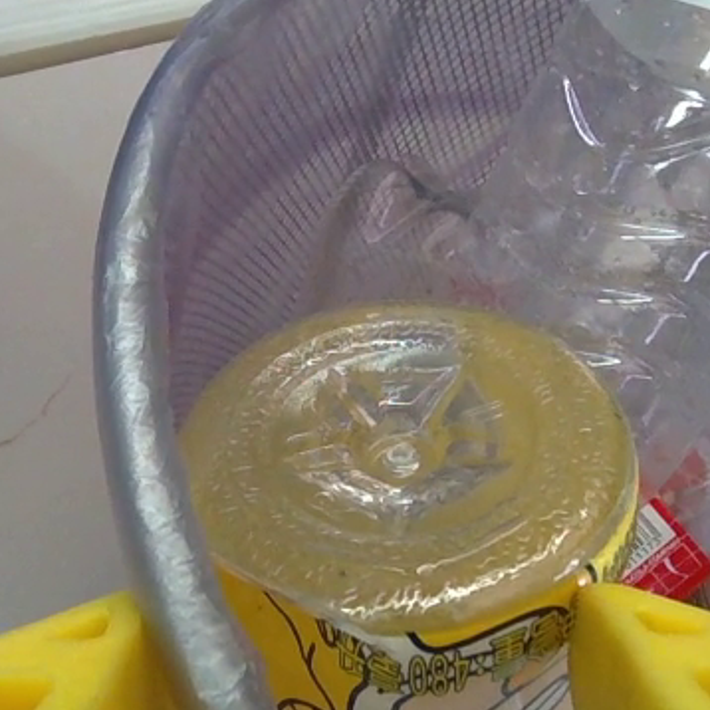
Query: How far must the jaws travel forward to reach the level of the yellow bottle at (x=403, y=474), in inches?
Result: 0.6
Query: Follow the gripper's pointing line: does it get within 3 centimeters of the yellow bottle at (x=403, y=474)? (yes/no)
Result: Yes
